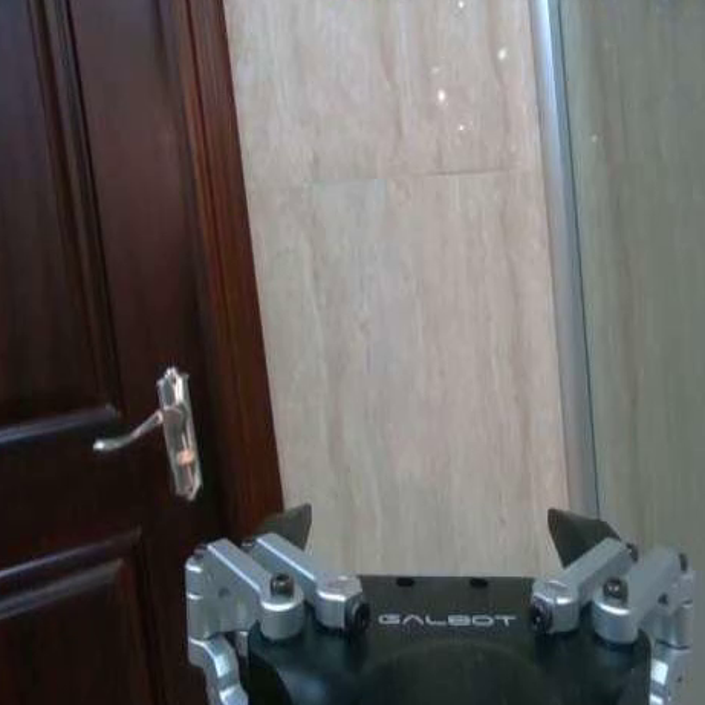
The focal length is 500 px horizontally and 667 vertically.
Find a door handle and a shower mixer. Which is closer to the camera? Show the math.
Door handle: pixel (173, 415), depth ≈ 72.9 cm
Shower mixer: pixel (292, 636), depth ≈ 12.7 cm
Compare the depths: 12.7 < 72.9
Closer to the camera: shower mixer
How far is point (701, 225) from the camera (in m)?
0.66
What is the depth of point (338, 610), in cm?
12.5
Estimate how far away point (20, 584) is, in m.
0.68
